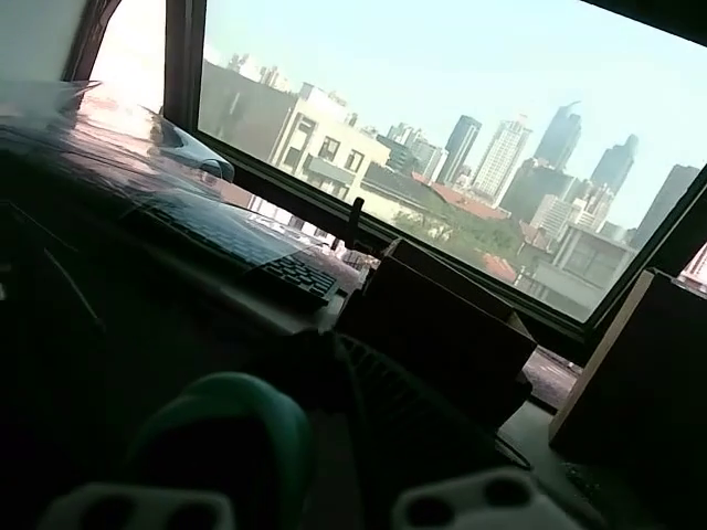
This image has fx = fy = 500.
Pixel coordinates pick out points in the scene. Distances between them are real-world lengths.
Can you measure pixel column 683, row 353 to pixel column 217, row 24?
=> roughly 892 mm
Is pixel column 619, row 24 farther from the camera than pixel column 337, row 211?
=> no
Looking at this photo, what's the depth of pixel column 683, row 353?
=> roughly 505 mm
At what distance from the camera does pixel column 642, row 307 appear?
=> roughly 519 mm
